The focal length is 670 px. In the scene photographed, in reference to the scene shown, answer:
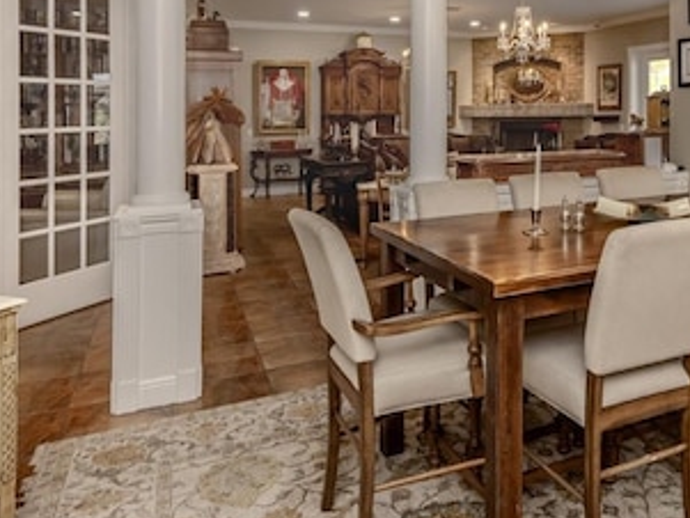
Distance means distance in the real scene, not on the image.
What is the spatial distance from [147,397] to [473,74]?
8.10 metres

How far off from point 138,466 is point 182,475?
20 cm

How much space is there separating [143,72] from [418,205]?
1400 mm

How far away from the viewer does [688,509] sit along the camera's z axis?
5.97 ft

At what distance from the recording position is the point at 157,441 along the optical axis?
3024mm

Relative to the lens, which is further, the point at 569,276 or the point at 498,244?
the point at 498,244

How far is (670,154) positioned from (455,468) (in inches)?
123

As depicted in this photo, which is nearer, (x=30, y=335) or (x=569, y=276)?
(x=569, y=276)

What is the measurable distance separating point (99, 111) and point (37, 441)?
2.63 meters

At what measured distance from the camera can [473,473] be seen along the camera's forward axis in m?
2.17

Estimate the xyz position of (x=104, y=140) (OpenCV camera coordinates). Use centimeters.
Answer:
(-162, -86, 510)

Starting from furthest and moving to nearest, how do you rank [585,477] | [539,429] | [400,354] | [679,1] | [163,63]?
[679,1] → [163,63] → [539,429] → [400,354] → [585,477]

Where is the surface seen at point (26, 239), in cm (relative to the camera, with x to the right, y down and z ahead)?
(-190, -17, 472)

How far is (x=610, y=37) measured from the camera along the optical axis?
8.51m

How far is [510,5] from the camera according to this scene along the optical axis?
7468 millimetres

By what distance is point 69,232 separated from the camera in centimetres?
497

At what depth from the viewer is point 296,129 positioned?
9966mm

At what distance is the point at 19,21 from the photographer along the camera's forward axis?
4.47 metres

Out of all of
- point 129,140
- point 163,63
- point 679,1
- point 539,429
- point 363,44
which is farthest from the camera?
point 363,44

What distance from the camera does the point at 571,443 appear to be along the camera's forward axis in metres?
2.50

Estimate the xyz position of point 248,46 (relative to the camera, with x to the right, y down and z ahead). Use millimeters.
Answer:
(-1297, -3041, 9711)

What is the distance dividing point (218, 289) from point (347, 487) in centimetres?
314
